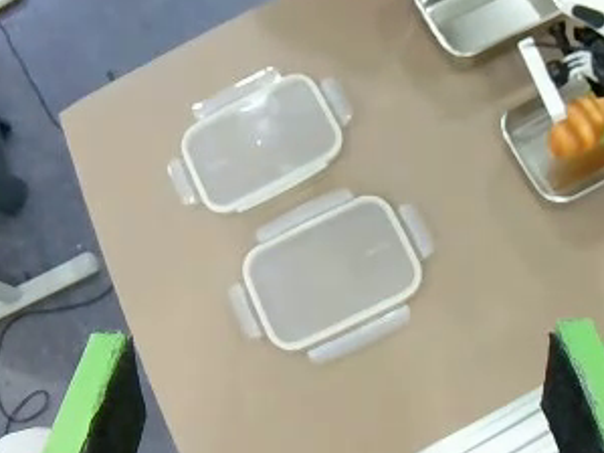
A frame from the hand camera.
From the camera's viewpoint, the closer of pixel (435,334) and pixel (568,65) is pixel (568,65).
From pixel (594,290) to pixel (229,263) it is 0.418 meters.
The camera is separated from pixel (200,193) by 0.885 meters.
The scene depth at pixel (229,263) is 0.858 meters.
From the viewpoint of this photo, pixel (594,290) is 0.761 meters away.
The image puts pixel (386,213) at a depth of 0.835 meters.
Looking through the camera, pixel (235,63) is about 0.935 meters away.
